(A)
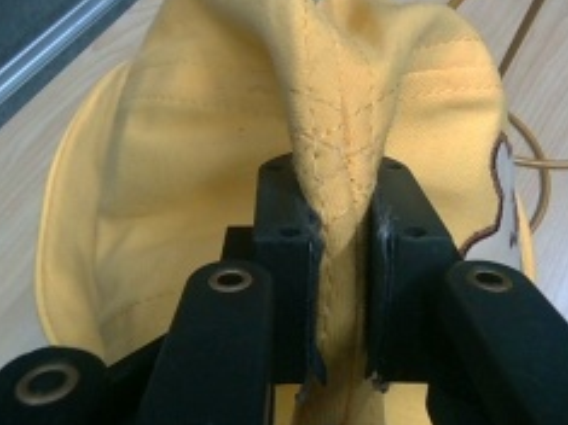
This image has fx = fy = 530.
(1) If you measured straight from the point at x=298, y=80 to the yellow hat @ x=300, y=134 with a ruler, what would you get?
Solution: 0.010 m
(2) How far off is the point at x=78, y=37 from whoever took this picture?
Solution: 1.302 m
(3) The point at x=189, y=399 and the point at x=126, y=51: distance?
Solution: 0.505 m
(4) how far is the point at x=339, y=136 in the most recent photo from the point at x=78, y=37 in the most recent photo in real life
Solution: 1.391 m
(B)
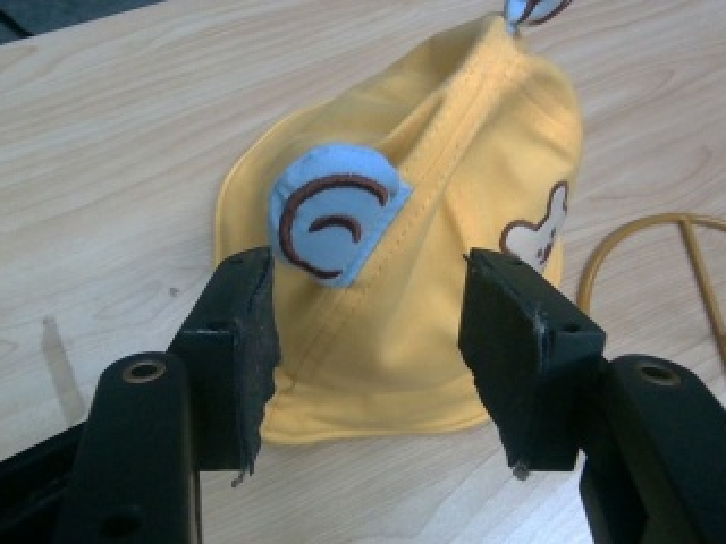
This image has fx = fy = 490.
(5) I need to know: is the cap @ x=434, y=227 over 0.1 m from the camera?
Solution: yes
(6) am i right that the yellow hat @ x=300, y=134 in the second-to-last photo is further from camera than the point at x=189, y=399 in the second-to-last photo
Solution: yes
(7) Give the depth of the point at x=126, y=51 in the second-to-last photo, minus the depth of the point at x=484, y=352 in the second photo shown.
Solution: 0.409 m
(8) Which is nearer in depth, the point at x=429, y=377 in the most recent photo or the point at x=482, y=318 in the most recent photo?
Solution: the point at x=482, y=318 in the most recent photo
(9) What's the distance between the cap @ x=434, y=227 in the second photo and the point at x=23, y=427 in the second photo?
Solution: 0.207 m
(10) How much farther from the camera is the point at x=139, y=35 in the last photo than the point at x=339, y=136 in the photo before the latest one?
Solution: 0.218 m
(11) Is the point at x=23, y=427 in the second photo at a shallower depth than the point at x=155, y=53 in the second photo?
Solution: yes
